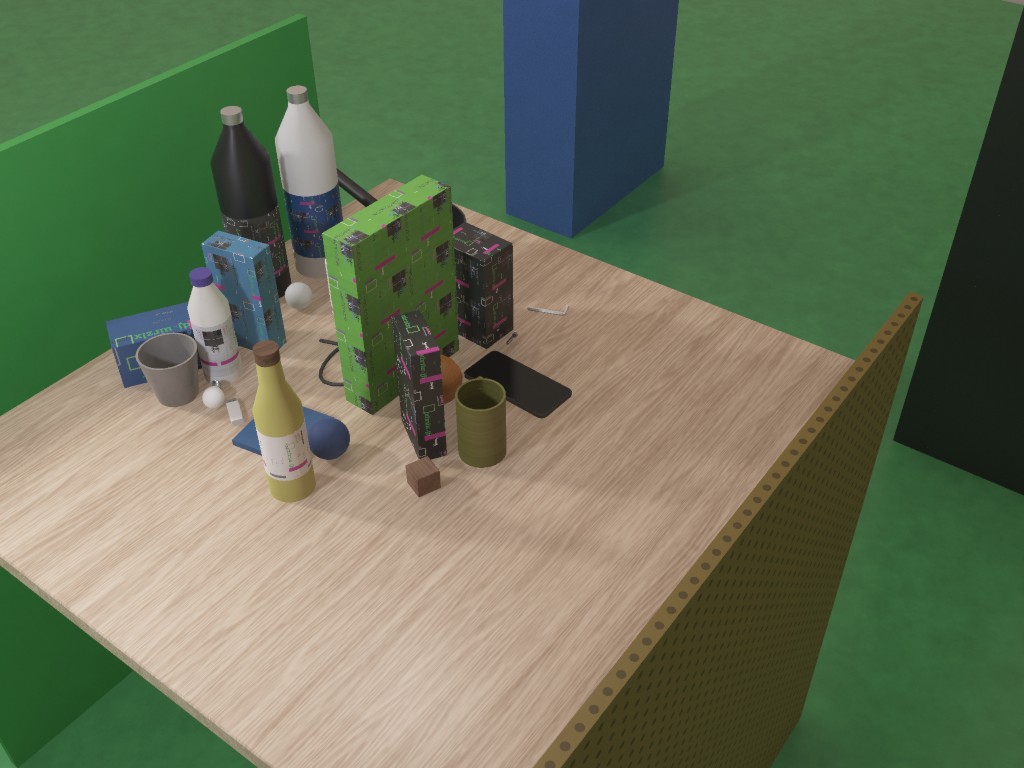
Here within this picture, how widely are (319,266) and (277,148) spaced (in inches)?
8.21

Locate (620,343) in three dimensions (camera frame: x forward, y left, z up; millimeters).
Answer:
(1643, -165, 62)

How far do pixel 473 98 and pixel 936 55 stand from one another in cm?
199.1

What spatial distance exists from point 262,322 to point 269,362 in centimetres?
33.7

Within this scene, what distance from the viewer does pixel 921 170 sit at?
151.10 inches

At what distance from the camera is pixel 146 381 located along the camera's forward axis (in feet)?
5.181

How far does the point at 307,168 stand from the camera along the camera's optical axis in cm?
165.0

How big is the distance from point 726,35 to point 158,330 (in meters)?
3.813

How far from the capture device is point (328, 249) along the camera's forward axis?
137.5 cm

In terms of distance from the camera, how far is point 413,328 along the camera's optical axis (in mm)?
1374

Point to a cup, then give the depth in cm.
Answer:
[175,379], 149.9 cm

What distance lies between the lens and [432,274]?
1.499m

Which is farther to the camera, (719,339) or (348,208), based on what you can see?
(348,208)

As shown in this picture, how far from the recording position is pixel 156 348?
1542 mm

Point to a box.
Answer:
(483, 285)

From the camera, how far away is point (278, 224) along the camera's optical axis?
5.500ft

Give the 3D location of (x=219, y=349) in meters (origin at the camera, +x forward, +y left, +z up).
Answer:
(1.535, 0.416, 0.049)

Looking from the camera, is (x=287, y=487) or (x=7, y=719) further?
(x=7, y=719)
